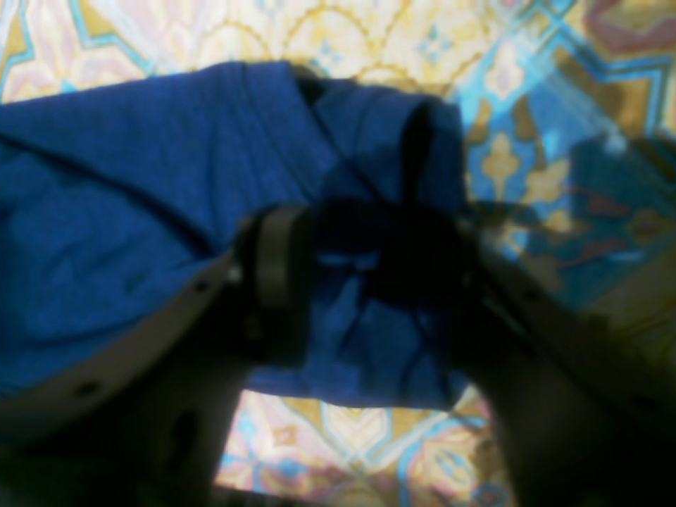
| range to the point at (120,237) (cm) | 17 |
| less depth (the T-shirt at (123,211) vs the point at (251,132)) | point at (251,132) |
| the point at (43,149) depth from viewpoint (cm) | 18 |
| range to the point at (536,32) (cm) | 12 |
